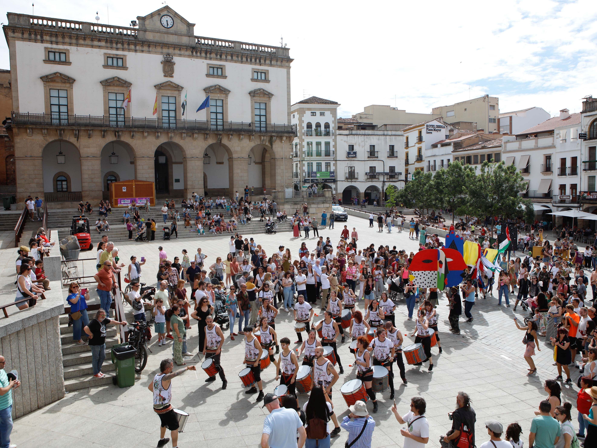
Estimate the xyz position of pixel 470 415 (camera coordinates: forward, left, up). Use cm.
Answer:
(648, -243, -271)

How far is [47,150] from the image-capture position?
36865 mm

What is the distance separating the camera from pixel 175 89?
3887 cm

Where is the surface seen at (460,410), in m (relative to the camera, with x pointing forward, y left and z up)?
(6.52, -2.31, -2.65)

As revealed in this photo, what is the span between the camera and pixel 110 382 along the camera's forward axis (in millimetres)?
10066

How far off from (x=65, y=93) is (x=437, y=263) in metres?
32.4

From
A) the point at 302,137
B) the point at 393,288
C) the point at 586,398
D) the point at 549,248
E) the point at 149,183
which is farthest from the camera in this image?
the point at 302,137

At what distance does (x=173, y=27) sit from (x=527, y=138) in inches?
1419

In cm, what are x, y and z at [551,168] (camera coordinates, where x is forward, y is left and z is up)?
(4438, -2453, 532)

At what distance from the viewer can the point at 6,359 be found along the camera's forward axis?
28.0 ft

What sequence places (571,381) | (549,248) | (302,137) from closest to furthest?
1. (571,381)
2. (549,248)
3. (302,137)

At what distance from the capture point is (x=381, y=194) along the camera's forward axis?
64.8 m

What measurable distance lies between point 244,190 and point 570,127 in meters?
30.7

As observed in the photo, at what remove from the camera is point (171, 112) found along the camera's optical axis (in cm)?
3908

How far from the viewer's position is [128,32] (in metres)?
37.0

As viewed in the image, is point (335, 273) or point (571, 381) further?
point (335, 273)

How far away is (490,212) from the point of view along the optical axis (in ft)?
123

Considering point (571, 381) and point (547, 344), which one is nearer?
point (571, 381)

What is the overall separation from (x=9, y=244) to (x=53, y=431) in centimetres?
1609

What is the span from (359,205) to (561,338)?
51565mm

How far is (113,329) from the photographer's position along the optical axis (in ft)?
38.4

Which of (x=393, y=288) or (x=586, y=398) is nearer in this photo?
(x=586, y=398)

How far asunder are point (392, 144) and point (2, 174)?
47042mm
